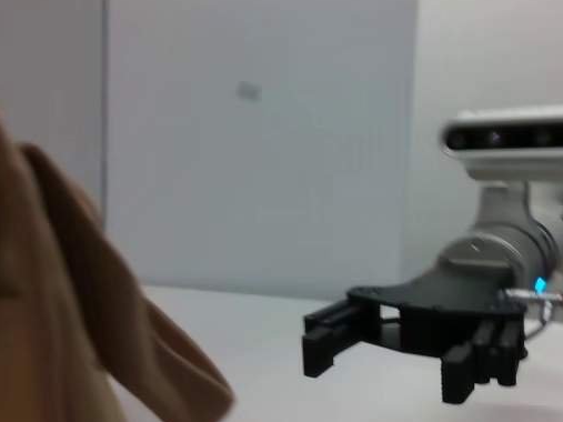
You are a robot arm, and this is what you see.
- the spot at (x=360, y=363) z-depth: 63.9 centimetres
- measured depth of the spot at (x=513, y=39): 182.1 centimetres
- less depth (the spot at (x=207, y=260) vs the spot at (x=249, y=393)): the spot at (x=249, y=393)
